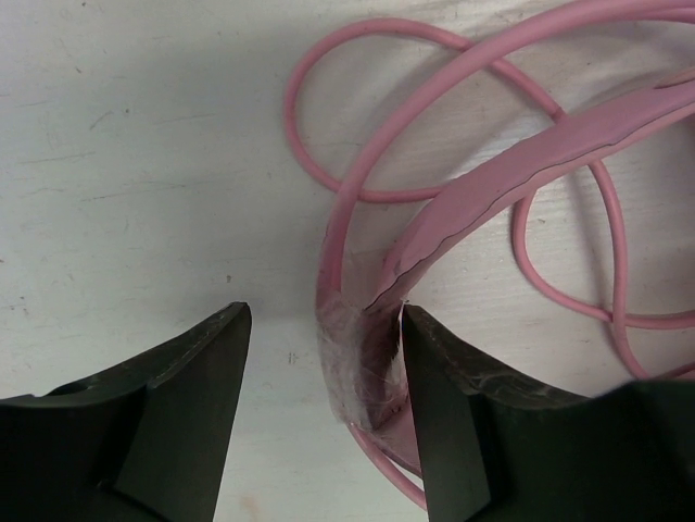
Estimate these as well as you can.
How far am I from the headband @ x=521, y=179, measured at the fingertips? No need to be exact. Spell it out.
three inches

